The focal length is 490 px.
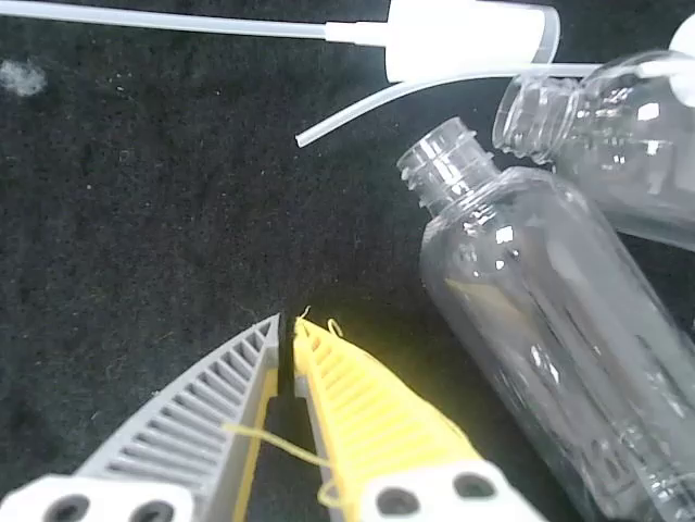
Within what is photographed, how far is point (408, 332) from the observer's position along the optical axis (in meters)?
0.15

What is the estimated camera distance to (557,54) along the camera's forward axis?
0.492ft

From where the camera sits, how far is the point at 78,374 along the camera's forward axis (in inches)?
5.85

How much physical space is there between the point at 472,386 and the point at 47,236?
13.6 centimetres

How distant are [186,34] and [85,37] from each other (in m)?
0.03

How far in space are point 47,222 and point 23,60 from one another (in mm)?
52

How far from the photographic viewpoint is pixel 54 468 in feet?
0.48

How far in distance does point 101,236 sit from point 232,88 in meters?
0.06

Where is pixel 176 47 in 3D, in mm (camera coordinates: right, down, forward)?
(-50, -65, 154)

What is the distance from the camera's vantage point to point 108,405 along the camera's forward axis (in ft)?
0.49

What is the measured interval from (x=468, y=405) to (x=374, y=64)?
106 millimetres

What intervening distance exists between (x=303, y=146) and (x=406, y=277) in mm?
51

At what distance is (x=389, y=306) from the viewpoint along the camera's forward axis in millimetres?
149

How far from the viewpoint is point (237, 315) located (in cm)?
14.9

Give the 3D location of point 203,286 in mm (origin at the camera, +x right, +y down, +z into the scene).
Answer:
(-40, 9, 150)

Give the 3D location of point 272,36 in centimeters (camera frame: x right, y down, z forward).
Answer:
(-2.0, -6.8, 15.3)

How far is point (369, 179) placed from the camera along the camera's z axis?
0.15 meters

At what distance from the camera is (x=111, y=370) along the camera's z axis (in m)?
0.15
